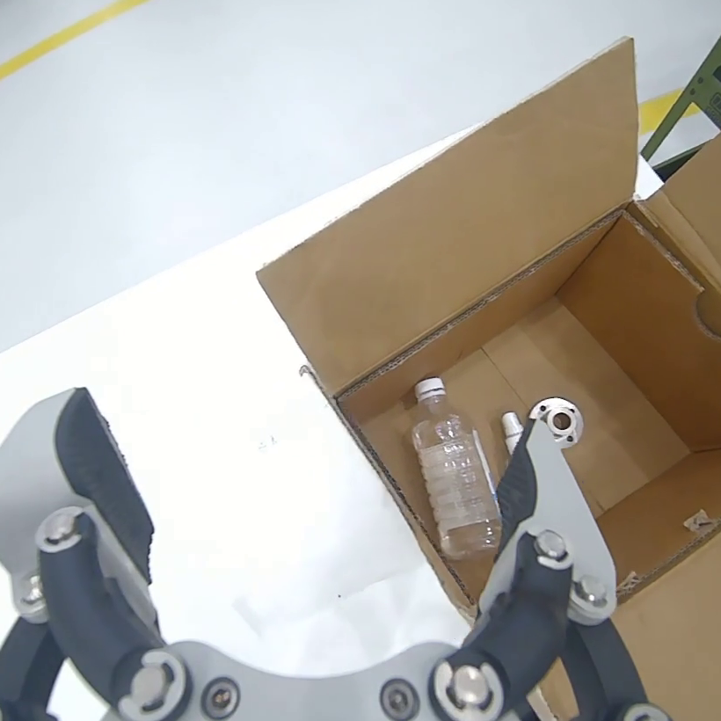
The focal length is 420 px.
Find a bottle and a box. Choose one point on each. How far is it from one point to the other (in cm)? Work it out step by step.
Bottle: pixel (456, 483), depth ~ 41.2 cm
Box: pixel (433, 286), depth ~ 31.0 cm
Offset across the image ~ 17.3 cm
Depth offset = 41.2 - 31.0 = 10.2 cm
Straight-line distance = sqrt(offset across the image**2 + depth offset**2) = sqrt(17.3**2 + 10.2**2) = 20.1 cm
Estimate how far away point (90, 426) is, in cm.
10.4
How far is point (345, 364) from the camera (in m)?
0.324
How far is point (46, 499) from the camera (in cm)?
8.5
